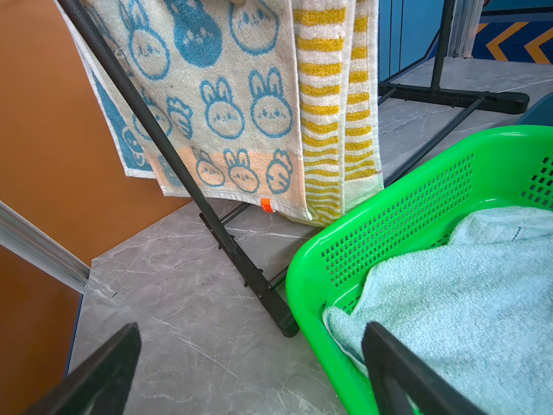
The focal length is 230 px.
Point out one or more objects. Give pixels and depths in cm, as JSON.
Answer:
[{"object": "tabletop", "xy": [179, 324], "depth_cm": 37.4}, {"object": "green basket", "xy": [387, 205], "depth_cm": 31.3}]

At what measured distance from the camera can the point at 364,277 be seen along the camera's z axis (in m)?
0.345

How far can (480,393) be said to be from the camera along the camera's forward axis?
0.688 feet

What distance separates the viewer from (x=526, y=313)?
0.233 m

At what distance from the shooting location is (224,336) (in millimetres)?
343

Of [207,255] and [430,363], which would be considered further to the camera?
[207,255]

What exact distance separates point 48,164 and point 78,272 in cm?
25.8

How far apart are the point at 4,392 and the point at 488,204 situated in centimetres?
75.7

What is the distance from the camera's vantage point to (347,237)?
30.7 cm

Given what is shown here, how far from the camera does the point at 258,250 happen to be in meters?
0.432

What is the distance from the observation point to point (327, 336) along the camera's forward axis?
0.736 ft

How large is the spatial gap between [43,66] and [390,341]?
56.3cm

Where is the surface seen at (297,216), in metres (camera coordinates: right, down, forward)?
(0.026, 0.011, 0.324)

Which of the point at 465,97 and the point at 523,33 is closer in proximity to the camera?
the point at 465,97

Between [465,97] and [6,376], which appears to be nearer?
[6,376]

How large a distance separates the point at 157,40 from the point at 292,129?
155 millimetres

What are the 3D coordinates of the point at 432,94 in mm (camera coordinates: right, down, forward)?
(360, -248, 580)

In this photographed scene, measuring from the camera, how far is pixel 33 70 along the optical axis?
1.116 ft
